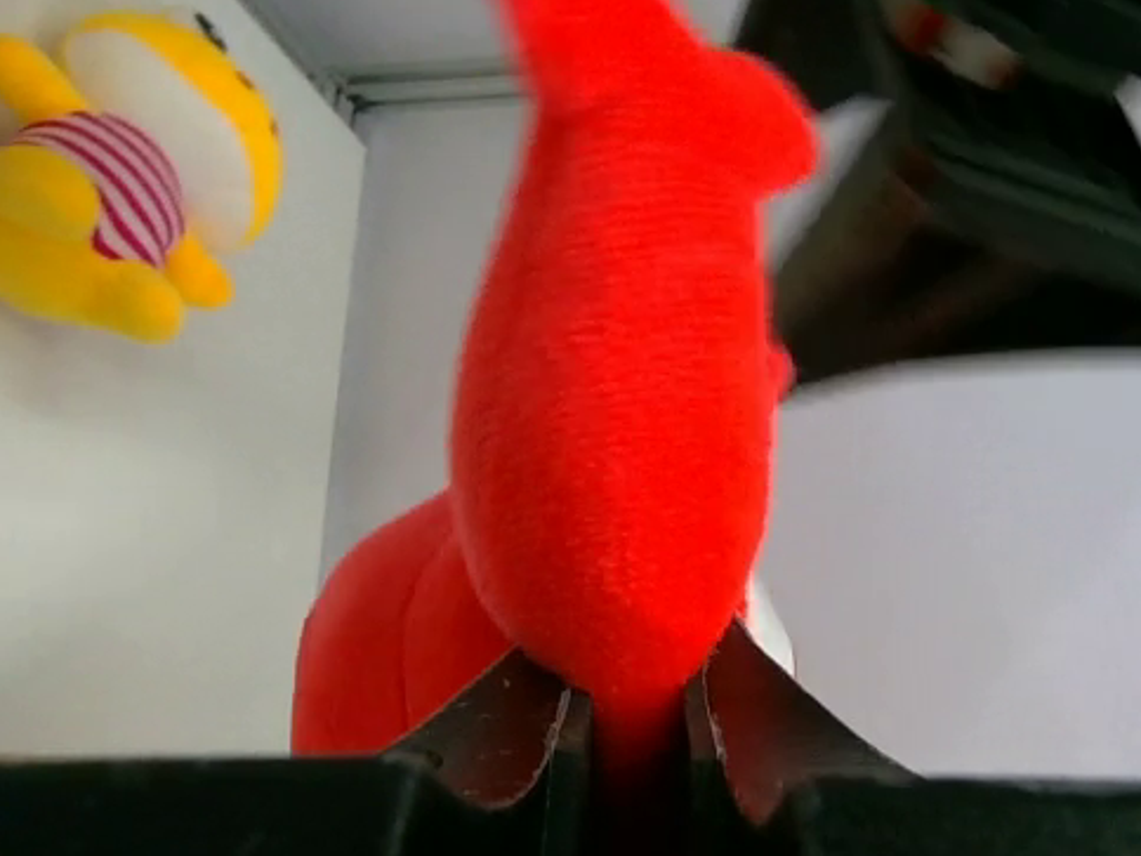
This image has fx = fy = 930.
the yellow toy at pixel (137, 175) measured width: 0.133m.
the yellow toy at pixel (137, 175) depth value: 0.419m.
